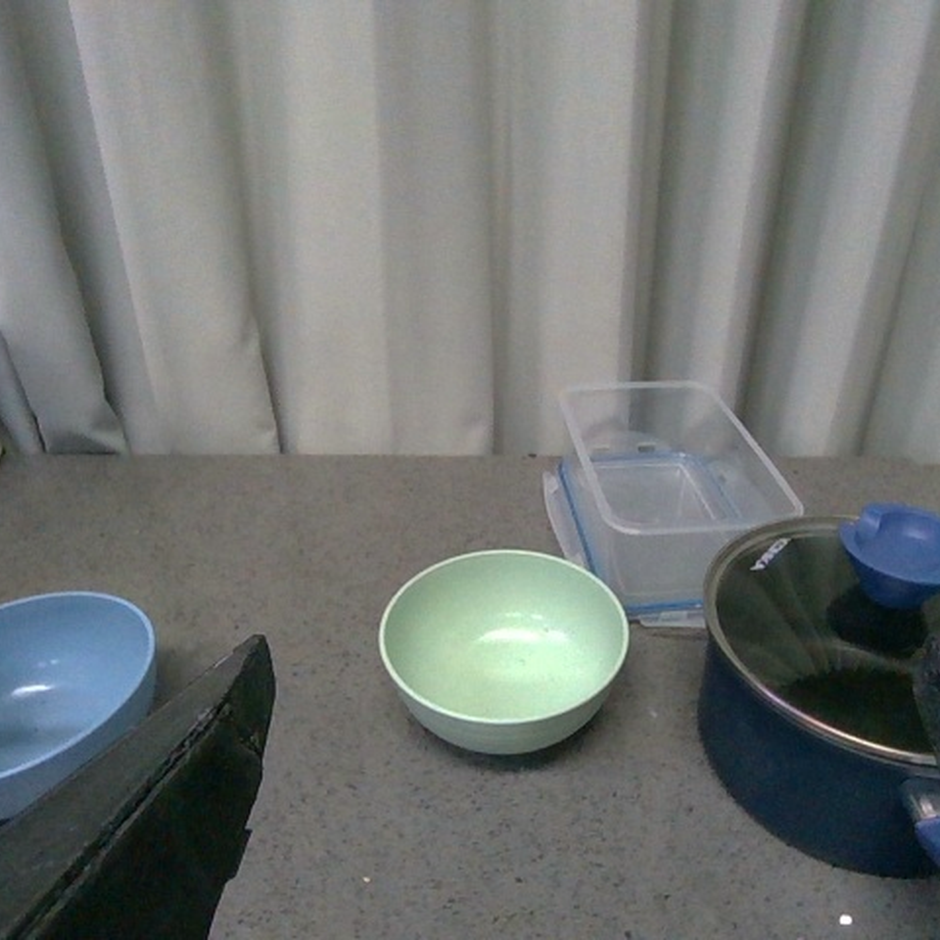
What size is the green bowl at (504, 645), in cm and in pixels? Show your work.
Actual span ≈ 13.2 cm
Edges: (380, 652), (625, 652)
Span in the image = 625 − 380 = 245 px
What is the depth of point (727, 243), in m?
0.63
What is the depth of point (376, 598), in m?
0.55
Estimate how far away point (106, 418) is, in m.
0.69
